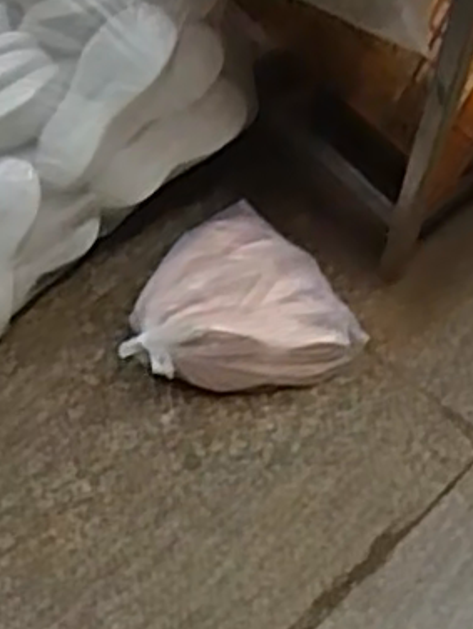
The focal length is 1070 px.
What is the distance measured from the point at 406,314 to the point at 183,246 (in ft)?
1.282

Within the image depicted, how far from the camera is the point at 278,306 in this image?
1633mm

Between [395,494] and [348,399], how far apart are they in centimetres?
18.1

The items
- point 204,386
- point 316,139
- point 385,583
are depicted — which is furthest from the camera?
point 316,139

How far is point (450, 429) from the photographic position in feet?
5.321

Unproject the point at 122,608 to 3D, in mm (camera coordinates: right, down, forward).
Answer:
(-147, 380, 1386)

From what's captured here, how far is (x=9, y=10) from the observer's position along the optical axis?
155.0 cm

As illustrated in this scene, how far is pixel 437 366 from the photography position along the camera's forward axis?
1.693 m

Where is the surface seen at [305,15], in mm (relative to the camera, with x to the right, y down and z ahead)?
(108, -473, 1690)

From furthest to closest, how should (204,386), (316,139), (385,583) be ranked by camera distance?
(316,139) → (204,386) → (385,583)

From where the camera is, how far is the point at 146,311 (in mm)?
1596

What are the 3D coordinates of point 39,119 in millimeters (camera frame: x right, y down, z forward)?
(-281, -279, 1527)

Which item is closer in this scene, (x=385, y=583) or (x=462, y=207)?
(x=385, y=583)

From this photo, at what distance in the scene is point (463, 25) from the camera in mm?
1468

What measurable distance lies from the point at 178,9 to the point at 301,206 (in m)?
0.438

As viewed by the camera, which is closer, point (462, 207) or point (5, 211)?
point (5, 211)

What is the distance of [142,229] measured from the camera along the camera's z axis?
6.094ft

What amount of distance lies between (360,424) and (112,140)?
564 millimetres

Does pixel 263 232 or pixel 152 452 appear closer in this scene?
pixel 152 452

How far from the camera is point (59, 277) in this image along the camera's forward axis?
67.29 inches

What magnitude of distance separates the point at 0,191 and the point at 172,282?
0.959 ft

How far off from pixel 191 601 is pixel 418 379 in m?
0.522

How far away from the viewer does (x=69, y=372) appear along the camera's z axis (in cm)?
163.2
